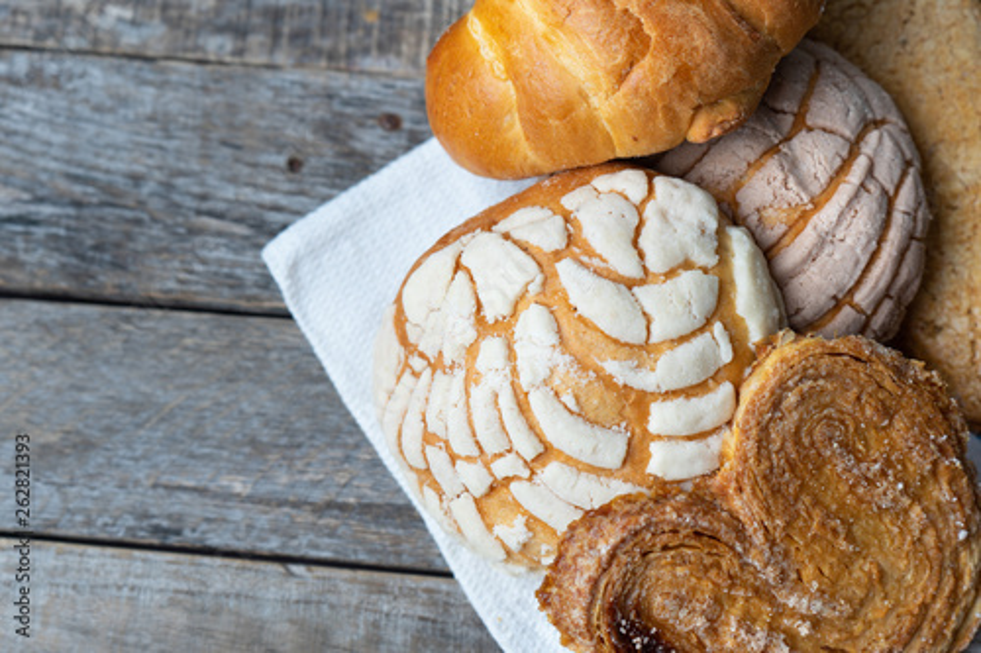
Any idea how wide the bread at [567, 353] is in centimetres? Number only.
11.5
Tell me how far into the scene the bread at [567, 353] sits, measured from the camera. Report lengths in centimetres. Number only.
38.1
